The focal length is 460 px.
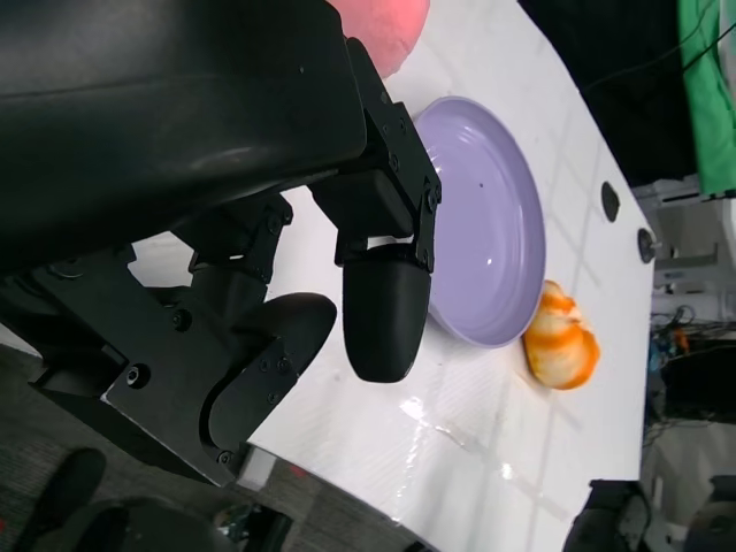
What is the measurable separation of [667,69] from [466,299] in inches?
27.44

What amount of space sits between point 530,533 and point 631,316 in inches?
14.85

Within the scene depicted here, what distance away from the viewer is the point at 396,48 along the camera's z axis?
0.773ft

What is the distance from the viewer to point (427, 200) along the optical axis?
137 mm

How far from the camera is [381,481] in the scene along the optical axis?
0.296 meters

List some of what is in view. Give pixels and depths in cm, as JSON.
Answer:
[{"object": "plate", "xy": [490, 231], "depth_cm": 40.8}]

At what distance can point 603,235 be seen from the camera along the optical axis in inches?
23.89

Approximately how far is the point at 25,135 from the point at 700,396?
9.627 ft

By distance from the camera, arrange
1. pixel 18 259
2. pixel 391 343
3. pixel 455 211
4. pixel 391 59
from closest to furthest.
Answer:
pixel 18 259, pixel 391 343, pixel 391 59, pixel 455 211

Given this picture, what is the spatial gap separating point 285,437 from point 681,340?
2.834 m

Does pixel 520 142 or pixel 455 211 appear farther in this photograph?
pixel 520 142

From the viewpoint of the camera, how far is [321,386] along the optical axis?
0.885 feet

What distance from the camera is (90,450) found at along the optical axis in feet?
2.453

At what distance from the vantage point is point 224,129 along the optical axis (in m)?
0.067

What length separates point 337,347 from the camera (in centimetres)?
28.2

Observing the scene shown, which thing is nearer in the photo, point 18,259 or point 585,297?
point 18,259

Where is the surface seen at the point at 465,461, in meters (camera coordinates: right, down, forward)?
(0.072, 0.146, 0.357)

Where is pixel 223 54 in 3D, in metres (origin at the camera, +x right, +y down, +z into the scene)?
(-0.022, -0.033, 0.067)
